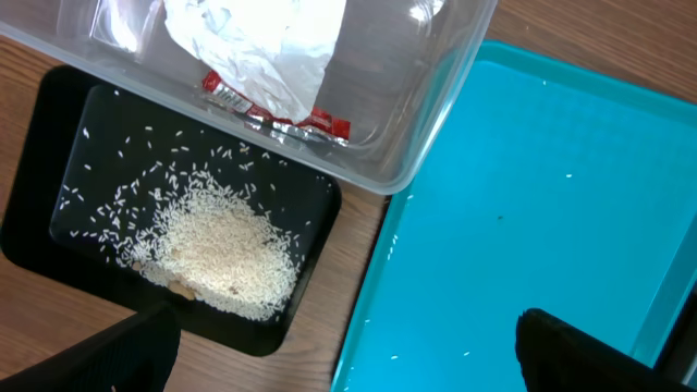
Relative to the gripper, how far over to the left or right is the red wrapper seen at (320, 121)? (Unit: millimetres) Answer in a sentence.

The lateral shift required before the jaws line up with the red wrapper seen at (320, 121) is 23 millimetres left.

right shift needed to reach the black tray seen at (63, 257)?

no

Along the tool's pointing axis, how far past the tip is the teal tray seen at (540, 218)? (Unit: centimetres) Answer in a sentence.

The fingertips would draw even with the teal tray seen at (540, 218) after a forward move of 22.8 centimetres.

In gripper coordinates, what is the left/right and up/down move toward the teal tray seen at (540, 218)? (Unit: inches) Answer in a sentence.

To line the gripper up with the teal tray seen at (540, 218) in its own frame, it should move 7.3 inches right and 3.8 inches down.

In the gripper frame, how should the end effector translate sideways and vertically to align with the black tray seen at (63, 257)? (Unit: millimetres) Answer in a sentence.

In the end effector's frame, pointing the fingers straight at the black tray seen at (63, 257) calls for a shift of 284 millimetres left and 134 millimetres down.

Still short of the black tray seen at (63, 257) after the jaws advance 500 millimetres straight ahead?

no

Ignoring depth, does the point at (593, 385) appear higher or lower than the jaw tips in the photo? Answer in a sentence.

In the photo, the point at (593, 385) appears lower than the jaw tips.

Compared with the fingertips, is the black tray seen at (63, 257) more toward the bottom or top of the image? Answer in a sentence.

The black tray seen at (63, 257) is nearer the top of the image than the fingertips.

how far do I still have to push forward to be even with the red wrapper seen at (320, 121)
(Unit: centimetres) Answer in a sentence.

To be level with the red wrapper seen at (320, 121), the gripper must still advance 21.7 centimetres.

